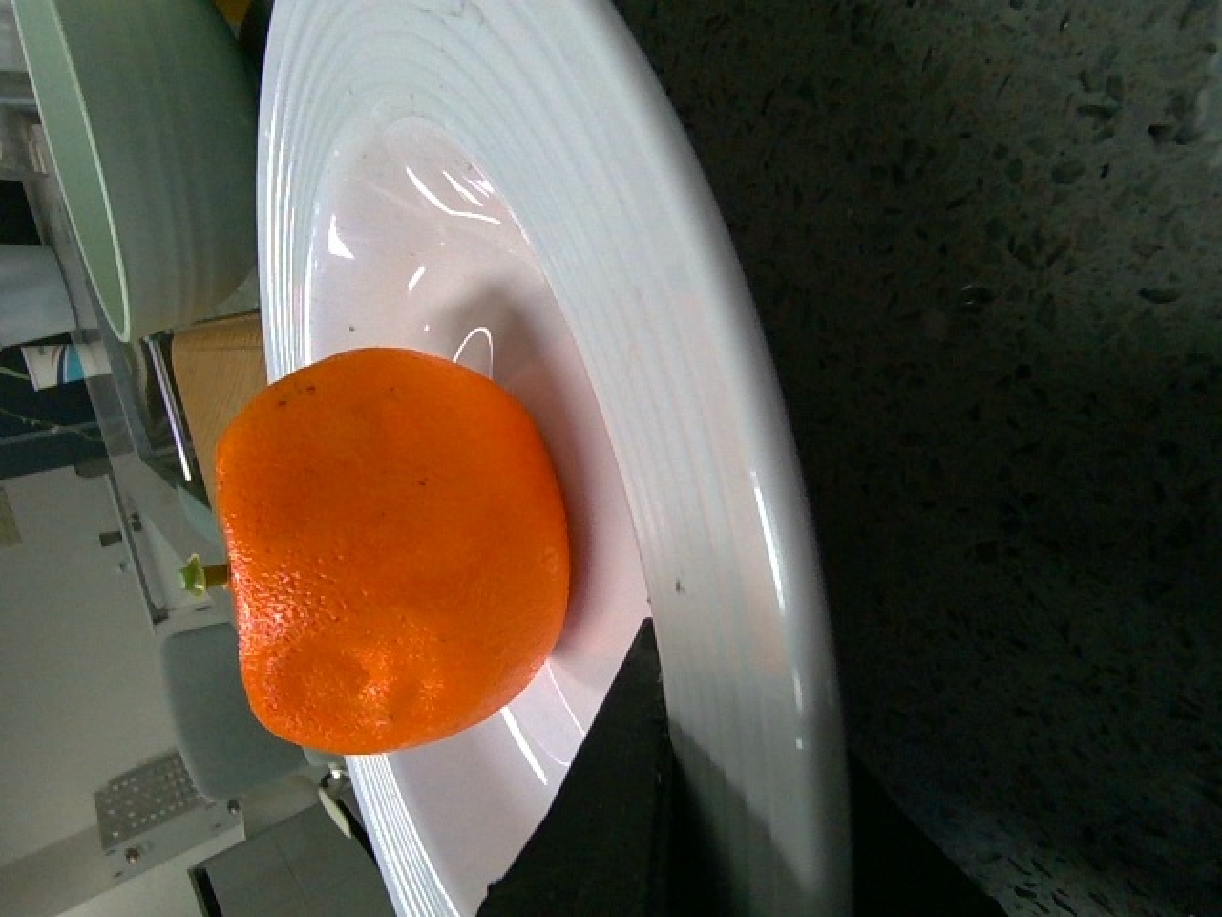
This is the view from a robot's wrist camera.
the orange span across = 5.6cm
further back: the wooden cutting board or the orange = the wooden cutting board
